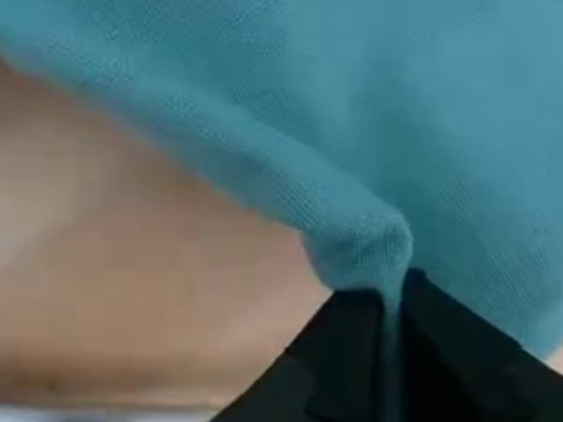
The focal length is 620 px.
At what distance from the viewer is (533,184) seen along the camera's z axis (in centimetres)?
13.0

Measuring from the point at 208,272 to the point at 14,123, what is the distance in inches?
1.84

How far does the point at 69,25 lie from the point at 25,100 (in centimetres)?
1.4

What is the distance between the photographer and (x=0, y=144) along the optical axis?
101mm

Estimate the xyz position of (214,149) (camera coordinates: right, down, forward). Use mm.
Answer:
(-11, -10, 104)

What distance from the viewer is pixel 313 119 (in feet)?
0.366

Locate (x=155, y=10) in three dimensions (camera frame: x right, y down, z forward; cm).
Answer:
(-1.9, -3.1, 9.6)

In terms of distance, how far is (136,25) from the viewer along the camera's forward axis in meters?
0.097

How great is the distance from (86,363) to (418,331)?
0.075 m

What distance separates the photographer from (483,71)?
0.399ft

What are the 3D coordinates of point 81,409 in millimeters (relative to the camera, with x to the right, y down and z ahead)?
(-41, 41, 131)

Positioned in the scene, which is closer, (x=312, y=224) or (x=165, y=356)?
(x=312, y=224)

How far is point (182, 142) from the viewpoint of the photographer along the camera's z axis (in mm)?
104

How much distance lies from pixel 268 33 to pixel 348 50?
1.6 centimetres

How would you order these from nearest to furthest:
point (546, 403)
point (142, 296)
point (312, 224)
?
point (546, 403) → point (312, 224) → point (142, 296)

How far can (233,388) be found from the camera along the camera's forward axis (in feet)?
0.477

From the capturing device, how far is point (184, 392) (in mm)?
140

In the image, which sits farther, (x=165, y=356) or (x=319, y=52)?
(x=165, y=356)

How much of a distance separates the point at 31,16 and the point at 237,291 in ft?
0.219

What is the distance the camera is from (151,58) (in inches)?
3.91

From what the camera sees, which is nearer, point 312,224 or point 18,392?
point 312,224

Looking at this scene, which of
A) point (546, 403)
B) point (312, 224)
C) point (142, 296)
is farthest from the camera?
point (142, 296)
